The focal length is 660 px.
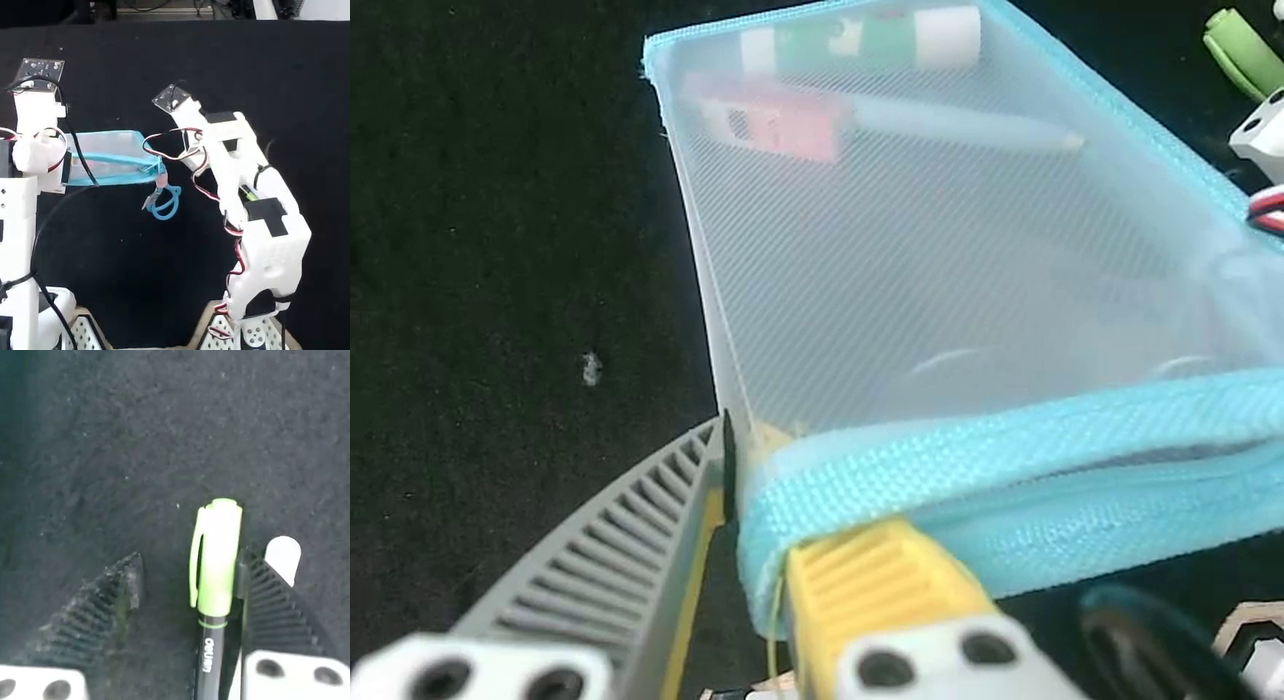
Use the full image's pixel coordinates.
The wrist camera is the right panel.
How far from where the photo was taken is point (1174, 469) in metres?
0.122

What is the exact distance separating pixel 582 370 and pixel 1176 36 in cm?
27.0

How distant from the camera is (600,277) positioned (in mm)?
269

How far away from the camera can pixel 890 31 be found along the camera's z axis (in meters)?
0.241

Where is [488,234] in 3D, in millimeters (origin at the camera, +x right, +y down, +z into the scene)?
(-125, -43, 267)

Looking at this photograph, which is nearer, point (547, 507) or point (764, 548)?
point (764, 548)

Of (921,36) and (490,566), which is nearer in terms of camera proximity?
(921,36)

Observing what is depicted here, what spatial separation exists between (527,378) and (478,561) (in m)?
0.080

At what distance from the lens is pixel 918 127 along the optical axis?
0.222 meters

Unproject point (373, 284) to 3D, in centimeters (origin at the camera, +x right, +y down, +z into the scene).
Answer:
(-17.2, -2.4, 26.9)

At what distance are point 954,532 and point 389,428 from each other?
25.1 cm

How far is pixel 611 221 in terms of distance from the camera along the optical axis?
267mm

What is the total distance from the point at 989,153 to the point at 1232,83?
126 mm

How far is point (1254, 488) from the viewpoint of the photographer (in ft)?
0.411

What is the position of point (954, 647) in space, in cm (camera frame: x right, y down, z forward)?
(1.8, 3.5, 7.7)

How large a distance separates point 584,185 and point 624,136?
0.026 metres

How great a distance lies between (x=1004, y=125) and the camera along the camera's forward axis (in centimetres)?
22.0

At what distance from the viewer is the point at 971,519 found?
0.380 ft

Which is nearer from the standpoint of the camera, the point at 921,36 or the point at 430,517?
the point at 921,36

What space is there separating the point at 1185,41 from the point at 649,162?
216mm

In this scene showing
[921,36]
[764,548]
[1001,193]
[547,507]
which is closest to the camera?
[764,548]

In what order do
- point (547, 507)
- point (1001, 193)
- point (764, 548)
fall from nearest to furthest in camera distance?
point (764, 548), point (1001, 193), point (547, 507)

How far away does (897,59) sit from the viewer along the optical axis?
0.240m
